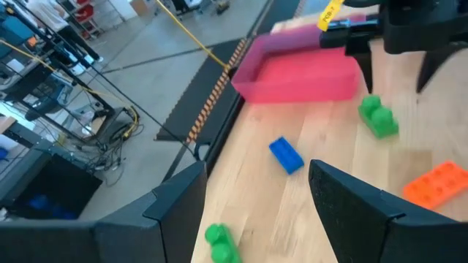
Would pulling the green block @ x=376, y=114 toward the blue block @ x=288, y=157 mean dragging it to the right in the image? Answer in JSON.
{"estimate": "no"}
In a 180-degree rotated copy of this photo, is the gripper to the right of the blue block @ x=288, y=157? Answer in JSON.
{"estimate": "yes"}
If the orange block @ x=434, y=187 were moved to the opposite side of the gripper, would it then be to the left of the gripper from the camera's view? Answer in JSON.
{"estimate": "yes"}
